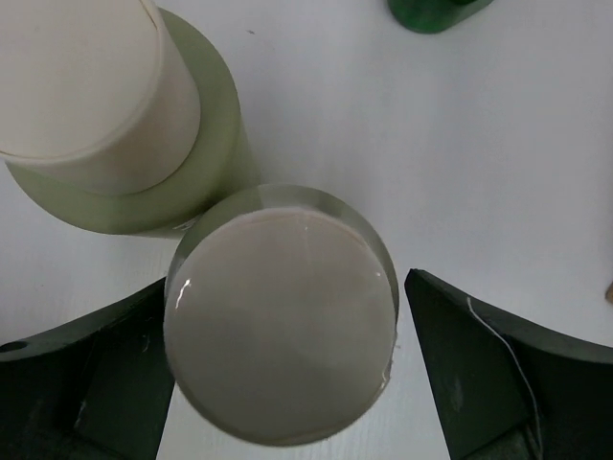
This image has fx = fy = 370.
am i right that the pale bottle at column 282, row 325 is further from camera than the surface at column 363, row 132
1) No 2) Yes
1)
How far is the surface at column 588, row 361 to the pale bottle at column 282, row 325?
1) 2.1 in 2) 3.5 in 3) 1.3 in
1)
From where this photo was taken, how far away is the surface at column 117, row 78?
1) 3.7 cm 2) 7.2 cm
2)
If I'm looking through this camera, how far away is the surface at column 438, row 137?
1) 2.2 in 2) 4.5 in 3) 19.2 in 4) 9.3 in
4)
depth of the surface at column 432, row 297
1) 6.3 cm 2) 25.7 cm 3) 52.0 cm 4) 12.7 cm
4)
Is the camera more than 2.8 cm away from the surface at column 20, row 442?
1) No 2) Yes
2)
